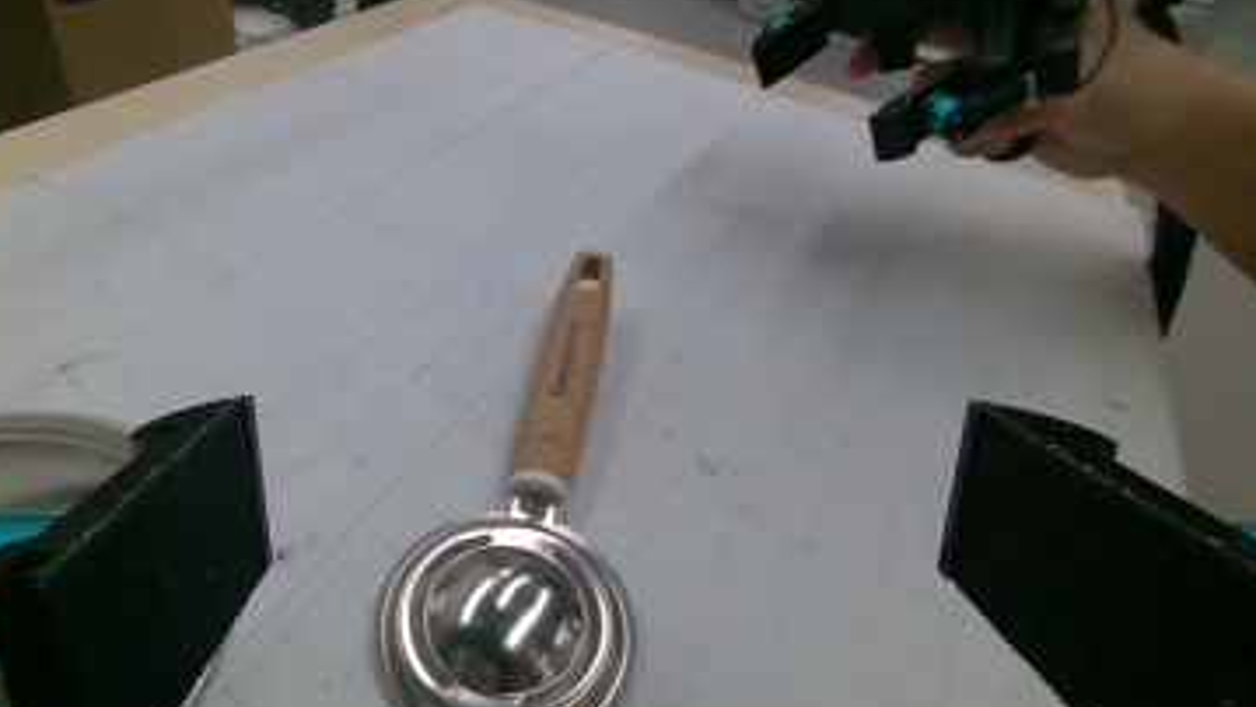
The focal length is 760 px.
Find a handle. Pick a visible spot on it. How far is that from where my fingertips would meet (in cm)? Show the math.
Where the fingertips would meet: at (593, 442), depth ≈ 11.4 cm
Handle: at (568, 372), depth ≈ 26.9 cm
Forward = object depth - fingertip depth = 26.9 - 11.4 = 15.5 cm
Right of the fingertips ≈ 0.4 cm
Down from the fingertips ≈ -1.4 cm
Total distance = √(forward² + right² + down²) = √(15.5² + 0.4² + (-1.4)²) = 15.6 cm
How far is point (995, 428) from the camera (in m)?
0.09
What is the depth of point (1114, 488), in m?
0.07
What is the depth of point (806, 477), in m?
0.28
